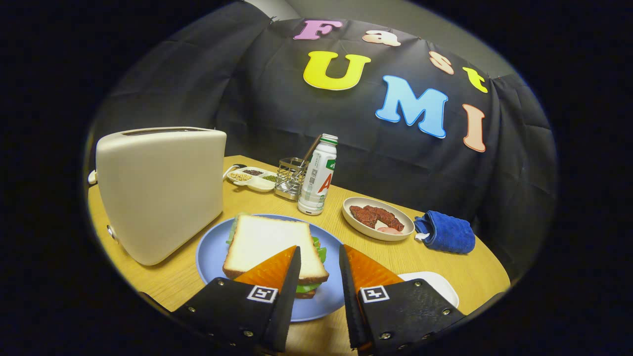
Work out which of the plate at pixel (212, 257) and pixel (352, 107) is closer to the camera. The plate at pixel (212, 257)
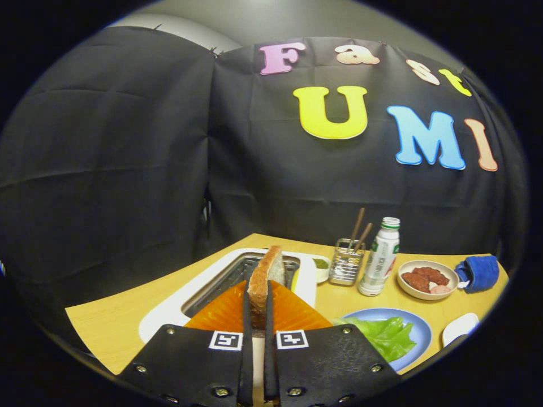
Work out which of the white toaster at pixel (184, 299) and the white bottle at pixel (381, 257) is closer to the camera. The white toaster
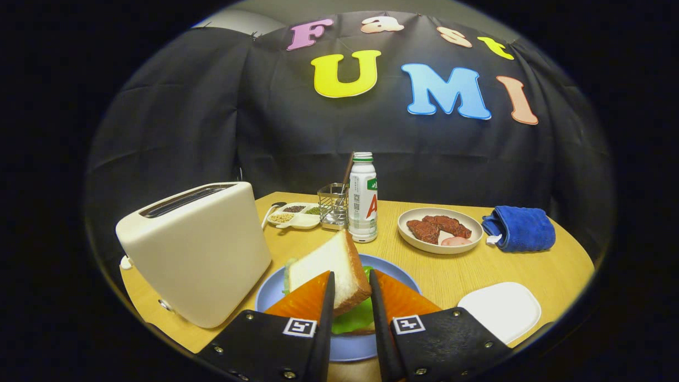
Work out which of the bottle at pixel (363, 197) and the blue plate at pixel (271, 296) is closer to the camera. The blue plate
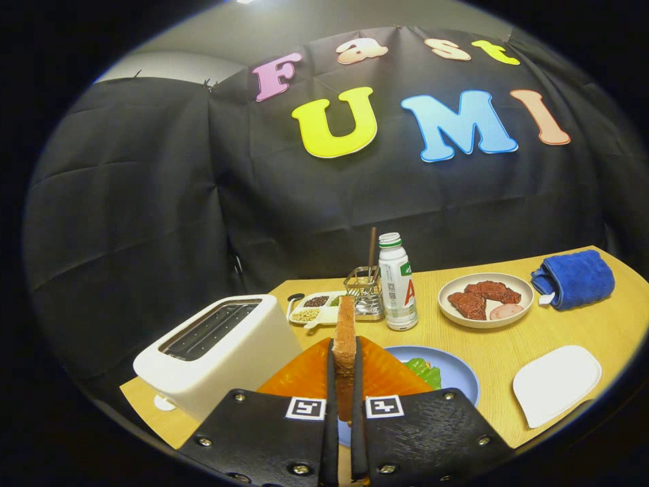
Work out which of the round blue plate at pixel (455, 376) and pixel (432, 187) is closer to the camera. The round blue plate at pixel (455, 376)
